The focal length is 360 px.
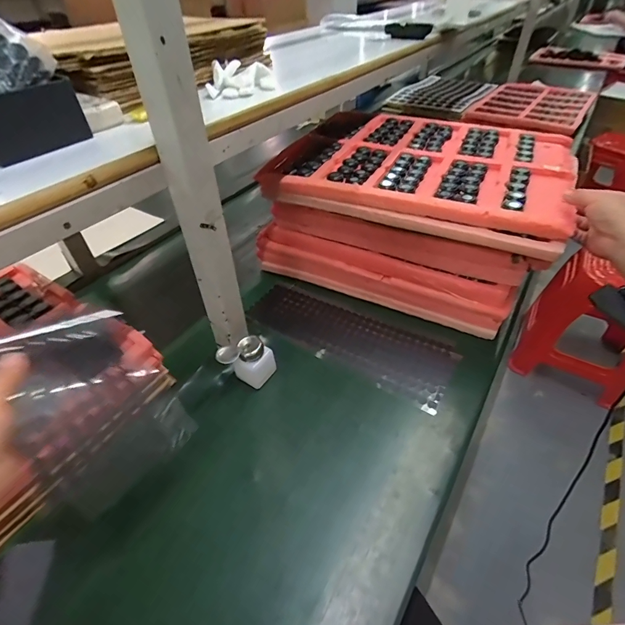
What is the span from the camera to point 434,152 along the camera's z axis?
2.256ft

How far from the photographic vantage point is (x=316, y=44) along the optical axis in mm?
1161

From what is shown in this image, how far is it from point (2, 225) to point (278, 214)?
0.485 m

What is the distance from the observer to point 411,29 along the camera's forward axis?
2.875 ft

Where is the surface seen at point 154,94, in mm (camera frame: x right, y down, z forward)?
(-151, -208, 341)

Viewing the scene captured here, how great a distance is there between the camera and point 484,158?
2.117ft

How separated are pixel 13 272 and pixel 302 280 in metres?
0.539

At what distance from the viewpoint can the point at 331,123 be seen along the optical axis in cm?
84.6

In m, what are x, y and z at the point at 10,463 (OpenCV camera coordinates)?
(-0.241, 0.120, 0.286)

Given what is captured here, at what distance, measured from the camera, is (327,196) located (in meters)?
0.610

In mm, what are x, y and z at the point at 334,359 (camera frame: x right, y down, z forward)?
(38, 79, 611)

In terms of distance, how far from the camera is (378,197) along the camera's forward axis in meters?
0.577

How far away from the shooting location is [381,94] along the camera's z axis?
2.216 metres

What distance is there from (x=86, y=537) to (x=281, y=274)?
0.540 meters

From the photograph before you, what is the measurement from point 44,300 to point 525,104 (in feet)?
5.678

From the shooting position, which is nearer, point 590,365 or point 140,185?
point 140,185

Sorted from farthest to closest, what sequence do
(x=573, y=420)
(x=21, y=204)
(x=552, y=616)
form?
(x=573, y=420) → (x=552, y=616) → (x=21, y=204)

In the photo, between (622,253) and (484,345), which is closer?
(622,253)

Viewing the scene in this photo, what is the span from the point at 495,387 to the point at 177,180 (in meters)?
1.508

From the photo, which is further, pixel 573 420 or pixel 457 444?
pixel 573 420

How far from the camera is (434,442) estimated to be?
0.493 metres

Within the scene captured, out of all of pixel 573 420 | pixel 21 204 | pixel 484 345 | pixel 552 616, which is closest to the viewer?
pixel 21 204

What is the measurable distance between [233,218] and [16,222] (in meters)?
0.759
